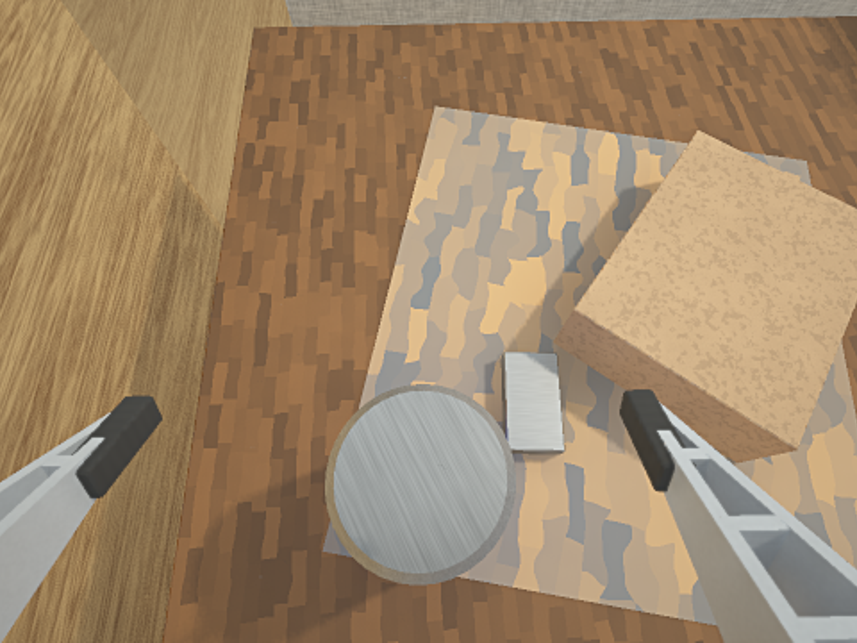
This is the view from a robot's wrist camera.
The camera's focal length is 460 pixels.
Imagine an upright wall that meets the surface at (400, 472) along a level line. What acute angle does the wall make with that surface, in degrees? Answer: About 90 degrees.
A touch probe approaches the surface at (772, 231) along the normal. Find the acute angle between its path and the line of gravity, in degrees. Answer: About 0 degrees.
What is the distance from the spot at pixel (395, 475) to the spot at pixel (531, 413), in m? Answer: About 0.128 metres.
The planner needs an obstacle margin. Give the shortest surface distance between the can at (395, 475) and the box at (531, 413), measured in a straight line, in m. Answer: About 0.016 metres.
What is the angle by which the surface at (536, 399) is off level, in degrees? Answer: About 0 degrees.
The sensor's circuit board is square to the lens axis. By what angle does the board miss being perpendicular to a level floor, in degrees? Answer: About 66 degrees.
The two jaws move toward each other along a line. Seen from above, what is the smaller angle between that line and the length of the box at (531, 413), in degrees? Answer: About 88 degrees.
